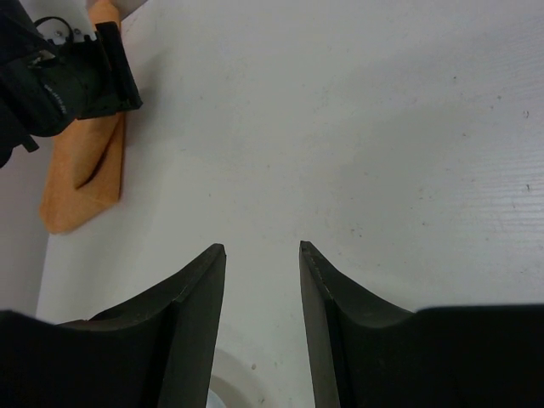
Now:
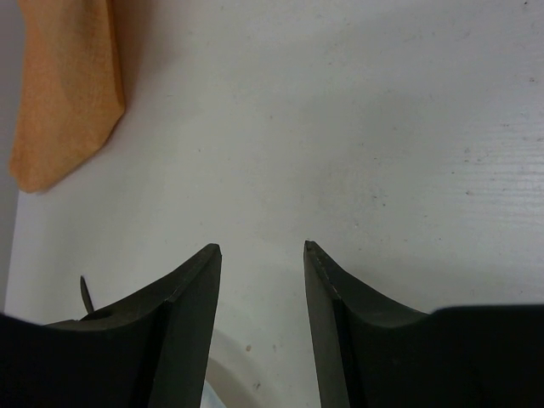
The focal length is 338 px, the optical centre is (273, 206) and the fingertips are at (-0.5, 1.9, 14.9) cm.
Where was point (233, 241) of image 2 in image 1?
[238, 268]
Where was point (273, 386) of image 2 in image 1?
[275, 400]
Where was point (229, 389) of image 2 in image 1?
[235, 404]
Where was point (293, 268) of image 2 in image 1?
[290, 294]
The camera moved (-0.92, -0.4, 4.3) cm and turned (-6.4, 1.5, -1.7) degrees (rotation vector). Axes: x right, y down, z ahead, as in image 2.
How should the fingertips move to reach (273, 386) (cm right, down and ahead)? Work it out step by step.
Match in image 1: (275, 400)
Lens distortion: small
Corrected for the turn = (275, 400) rotated by (6.4, -1.5, 1.7) degrees = (261, 353)
Disparity in y = 353 - 386 = -33 px
Pixels from centre = 353 - 206 = 147 px
Depth = (focal length * move down - pixels from centre * move ahead) / disparity = (338 * (-0.4) - 147 * 4.3) / (-33) = (-135.2 - 632.1) / (-33) = -767.3 / (-33) = 23.3 cm
Right of the camera = (x - centre x) * depth / focal length = (273 - 273) * 23.3 / 338 = 0.0 cm
Down from the camera = (y - centre y) * depth / focal length = (386 - 206) * 23.3 / 338 = 12.4 cm
Offset = (right, down, depth) - fingertips = (0.0, 12.4, 23.3) - (-0.5, 1.9, 14.9) = (0.5, 10.5, 8.4) cm
Would closing now pinch that exact spot? no
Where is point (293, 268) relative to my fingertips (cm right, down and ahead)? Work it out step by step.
Match in image 1: (290, 294)
Lens distortion: small
Corrected for the turn = (290, 294) rotated by (6.4, -1.5, 1.7) degrees = (279, 255)
Disparity in x = 279 - 293 = -14 px
Pixels from centre = 279 - 273 = 6 px
Depth = (focal length * move right - pixels from centre * move ahead) / disparity = (338 * (-0.92) - 6 * 4.3) / (-14) = (-310.96 - 25.8) / (-14) = -336.76 / (-14) = 24.1 cm
Right of the camera = (x - centre x) * depth / focal length = (293 - 273) * 24.1 / 338 = 1.4 cm
Down from the camera = (y - centre y) * depth / focal length = (268 - 206) * 24.1 / 338 = 4.4 cm
Offset = (right, down, depth) - fingertips = (1.4, 4.4, 24.1) - (-0.5, 1.9, 14.9) = (1.9, 2.5, 9.2) cm
Would closing now pinch that exact spot? no
